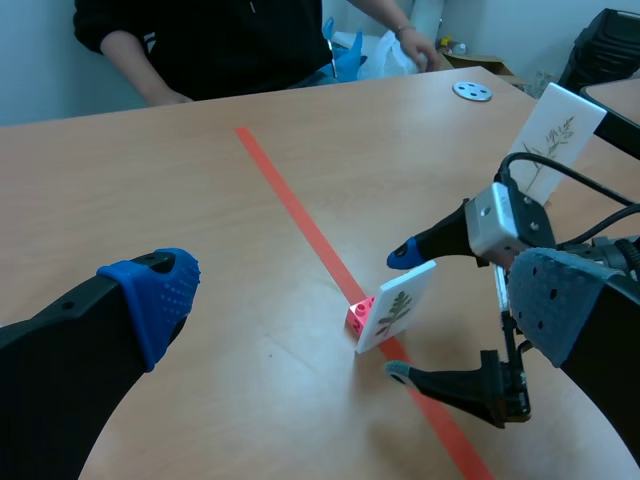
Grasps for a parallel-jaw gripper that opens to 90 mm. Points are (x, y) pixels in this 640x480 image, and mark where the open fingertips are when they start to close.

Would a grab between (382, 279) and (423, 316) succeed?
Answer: Yes

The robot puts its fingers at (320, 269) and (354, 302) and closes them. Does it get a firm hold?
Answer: No

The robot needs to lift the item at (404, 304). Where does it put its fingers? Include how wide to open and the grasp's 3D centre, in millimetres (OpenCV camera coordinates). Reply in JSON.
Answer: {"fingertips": [[352, 291], [445, 308]], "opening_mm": 77, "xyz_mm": [62, 43, 321]}

